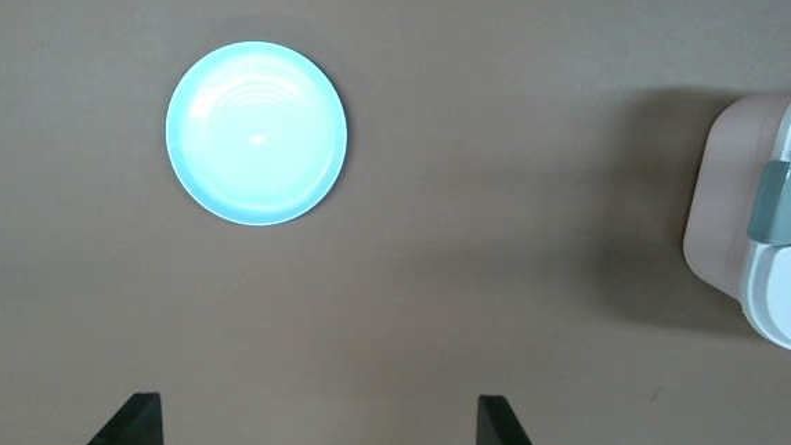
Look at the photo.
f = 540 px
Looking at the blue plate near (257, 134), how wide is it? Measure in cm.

18.5 centimetres, roughly.

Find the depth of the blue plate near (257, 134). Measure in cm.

Estimated at 55.6 centimetres.

